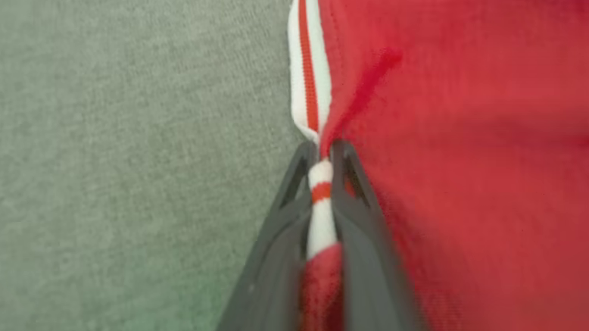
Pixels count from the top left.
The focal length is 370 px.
> Distance of pixel (x=116, y=195) from camera < 0.079 metres?
no
> Distance of pixel (x=45, y=299) from camera < 0.071 metres?
no
> Distance of pixel (x=28, y=22) from camera < 0.3 metres?
yes
> Distance of pixel (x=344, y=124) from camera < 0.06 metres?
no
